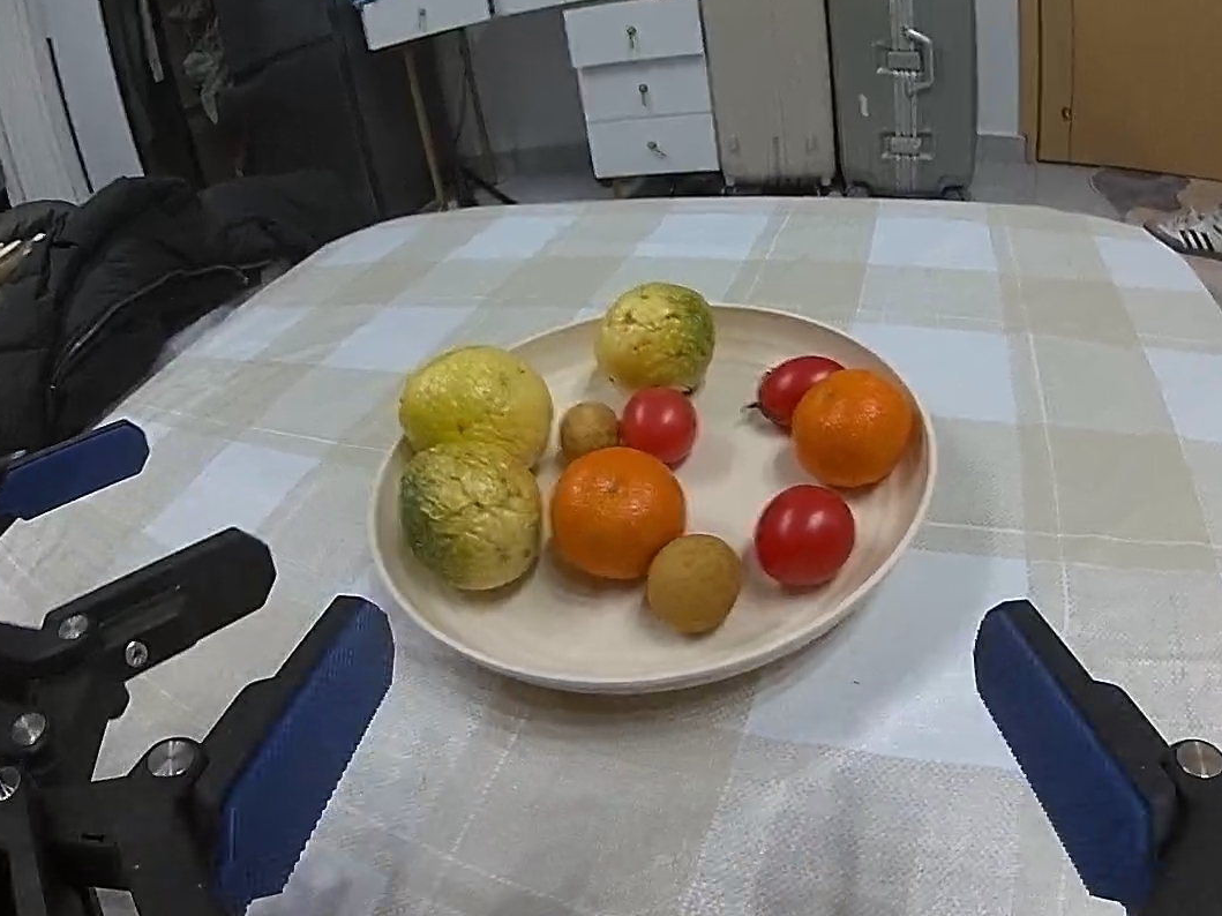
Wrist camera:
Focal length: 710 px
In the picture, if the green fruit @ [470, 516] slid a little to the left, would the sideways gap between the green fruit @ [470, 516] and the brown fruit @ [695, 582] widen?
yes
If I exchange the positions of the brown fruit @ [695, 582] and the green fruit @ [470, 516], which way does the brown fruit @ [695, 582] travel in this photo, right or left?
left
